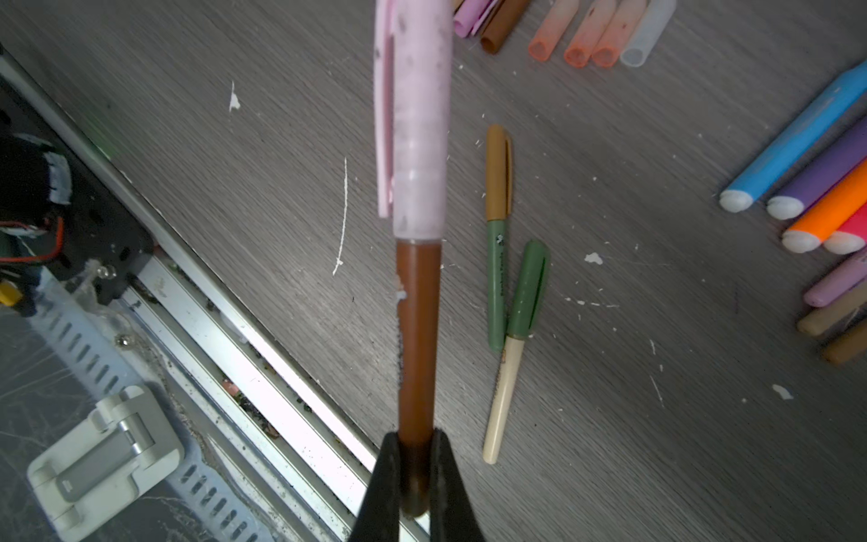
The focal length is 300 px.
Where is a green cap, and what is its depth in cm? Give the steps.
Location: (537, 256)
Endpoints: (518, 338), (540, 242)
Span in the image = √((540 - 518)² + (338 - 242)²) = 98 px
Physical span ≈ 6.0 cm
Distance = focal length · physical span / span in the image = 300 · 6.0 / 98 = 18.4 cm
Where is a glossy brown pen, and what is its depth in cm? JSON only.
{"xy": [413, 25], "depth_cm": 6.4}
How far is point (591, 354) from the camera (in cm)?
20.1
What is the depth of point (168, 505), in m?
0.227
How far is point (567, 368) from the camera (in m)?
0.203
